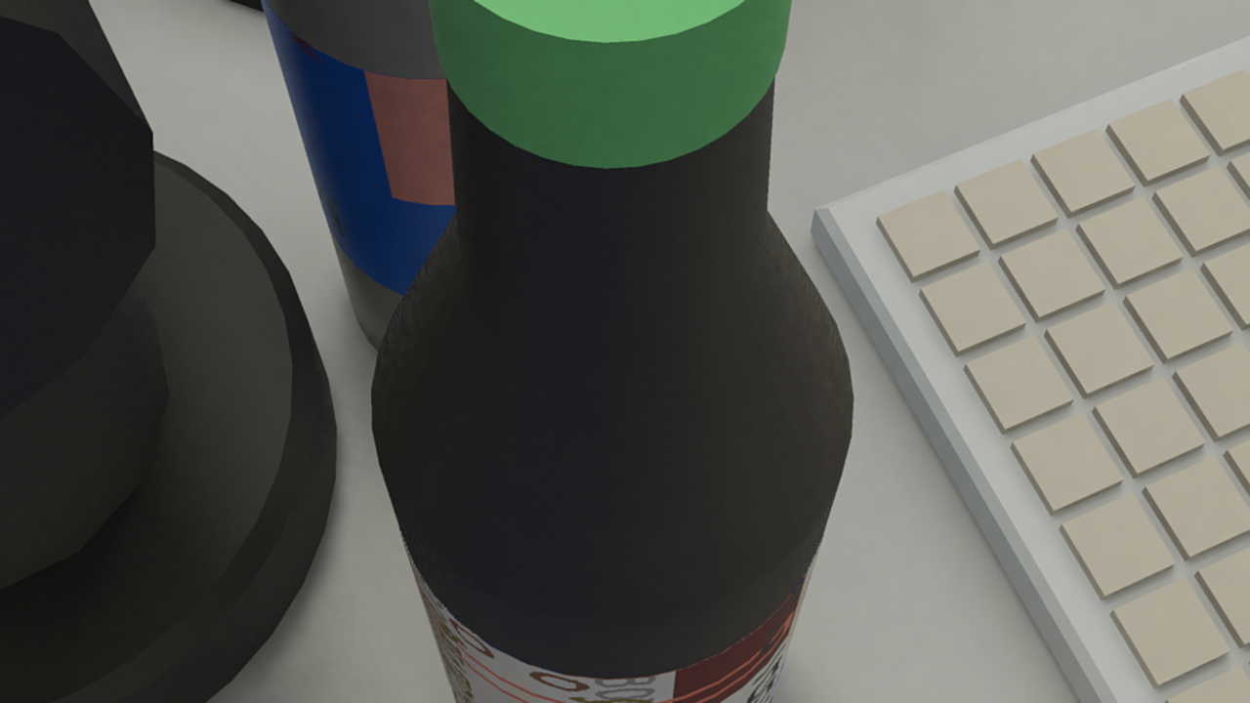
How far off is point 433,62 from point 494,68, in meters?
0.130m
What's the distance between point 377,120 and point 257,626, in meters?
0.109m
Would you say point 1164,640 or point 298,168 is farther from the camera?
point 298,168
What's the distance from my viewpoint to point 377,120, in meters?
0.276m
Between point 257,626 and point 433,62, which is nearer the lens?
point 433,62
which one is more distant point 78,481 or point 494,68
point 78,481
